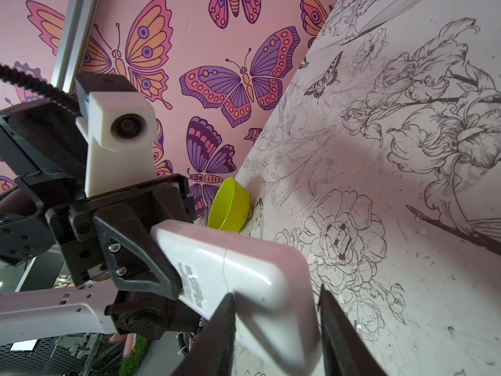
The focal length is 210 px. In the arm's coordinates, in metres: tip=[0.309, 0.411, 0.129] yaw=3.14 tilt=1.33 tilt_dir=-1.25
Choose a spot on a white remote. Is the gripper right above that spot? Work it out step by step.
White remote: pixel (242, 270)
Where the gripper would land: (274, 304)
Gap right in the image ≈ 0.005 m, ignoring height (the point only appears left of the landing spot because of the viewpoint)
Gap up in the image ≈ 0.008 m
Image right, in the arm's axes = (cos(yaw), sin(yaw)) = (cos(3.14), sin(3.14)) = (-1.000, 0.002)
Image up, in the arm's axes = (-sin(yaw), cos(yaw)) = (-0.002, -1.000)
Move = gap right × image right + gap up × image up = 0.005 × (-1.000, 0.002) + 0.008 × (-0.002, -1.000) = (-0.005, -0.008) m
New position = tip + move = (0.309, 0.411) + (-0.005, -0.008) = (0.304, 0.403) m
Length of the move = √((-0.005)² + (-0.008)²) = 0.009 m
Lined up (within 0.02 m)? 0.009 < 0.02, so yes
